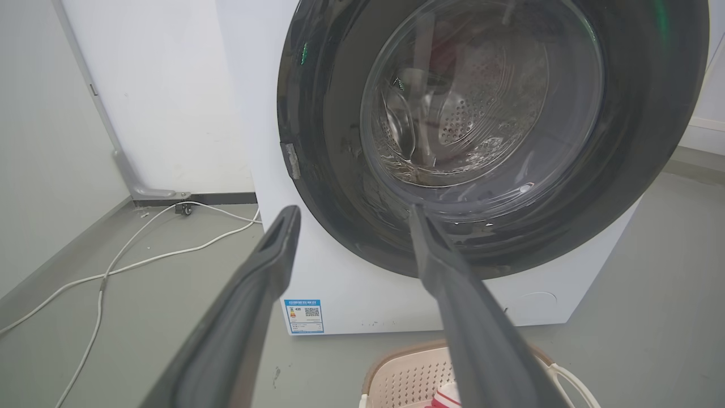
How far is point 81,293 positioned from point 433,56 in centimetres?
108.4

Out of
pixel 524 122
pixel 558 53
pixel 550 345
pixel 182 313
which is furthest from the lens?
pixel 182 313

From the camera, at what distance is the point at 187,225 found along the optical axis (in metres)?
1.034

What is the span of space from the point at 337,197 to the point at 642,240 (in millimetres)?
1046

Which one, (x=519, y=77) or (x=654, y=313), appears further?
(x=654, y=313)

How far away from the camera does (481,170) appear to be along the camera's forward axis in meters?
0.444

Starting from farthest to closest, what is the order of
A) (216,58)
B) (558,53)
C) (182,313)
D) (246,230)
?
(246,230) → (216,58) → (182,313) → (558,53)

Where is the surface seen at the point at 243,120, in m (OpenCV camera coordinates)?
(-0.146, -0.092, 0.345)

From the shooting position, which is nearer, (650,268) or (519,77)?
(519,77)

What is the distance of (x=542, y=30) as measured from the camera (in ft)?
1.053

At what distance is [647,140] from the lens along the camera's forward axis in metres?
0.331

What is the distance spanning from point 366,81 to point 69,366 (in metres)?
0.874

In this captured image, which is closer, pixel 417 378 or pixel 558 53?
pixel 558 53

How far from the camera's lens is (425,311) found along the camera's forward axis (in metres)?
0.569

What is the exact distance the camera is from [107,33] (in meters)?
0.778

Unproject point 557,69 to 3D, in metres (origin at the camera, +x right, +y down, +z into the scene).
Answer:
(0.253, -0.163, 0.352)

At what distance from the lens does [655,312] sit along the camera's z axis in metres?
0.636

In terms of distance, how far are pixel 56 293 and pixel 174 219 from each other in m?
0.399

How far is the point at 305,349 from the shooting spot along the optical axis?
60.7 centimetres

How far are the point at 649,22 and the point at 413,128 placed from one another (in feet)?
0.913

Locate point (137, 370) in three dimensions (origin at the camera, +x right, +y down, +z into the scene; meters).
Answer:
(-0.487, 0.380, 0.577)

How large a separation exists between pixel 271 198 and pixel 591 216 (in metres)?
0.462

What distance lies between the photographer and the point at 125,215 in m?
1.096
